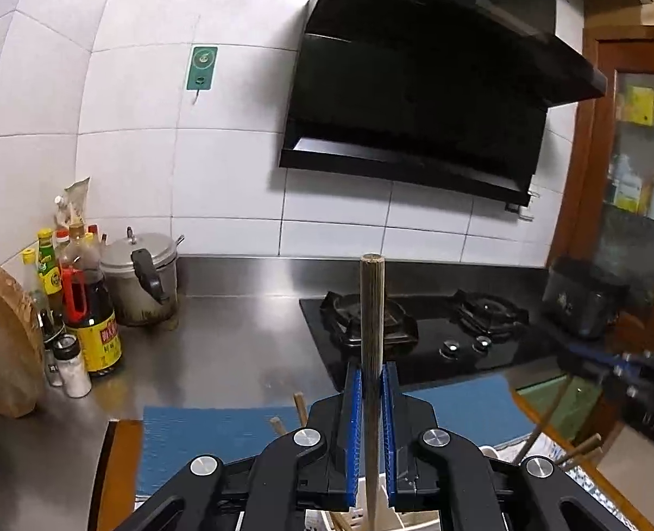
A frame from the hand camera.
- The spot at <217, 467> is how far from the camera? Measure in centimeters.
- Around 6.5 cm
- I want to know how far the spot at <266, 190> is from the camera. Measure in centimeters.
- Around 92.0 cm
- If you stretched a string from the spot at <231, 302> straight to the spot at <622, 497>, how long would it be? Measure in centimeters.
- Around 102.8 cm
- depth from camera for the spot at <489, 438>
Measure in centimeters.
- Around 46.5 cm
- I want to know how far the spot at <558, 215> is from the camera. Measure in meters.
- Around 1.218 m
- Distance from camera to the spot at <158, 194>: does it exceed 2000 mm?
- No
